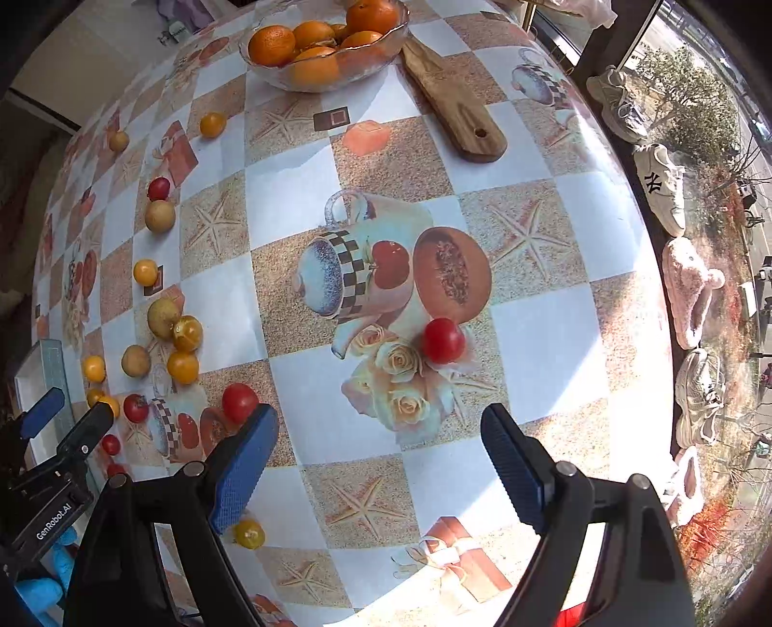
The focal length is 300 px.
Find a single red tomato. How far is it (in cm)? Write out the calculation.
Location: (442, 340)
Edges: (437, 318), (448, 364)
Span in the image = √((448 - 437)² + (364 - 318)²) = 47 px
Real span ≈ 2.3 cm
Distance = focal length × real span / span in the image = 300 × 2.3 / 47 = 14.7 cm
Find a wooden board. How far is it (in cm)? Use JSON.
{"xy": [454, 110], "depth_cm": 14.6}
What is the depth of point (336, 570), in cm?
15.5
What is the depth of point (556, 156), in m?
0.139
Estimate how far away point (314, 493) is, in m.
0.159
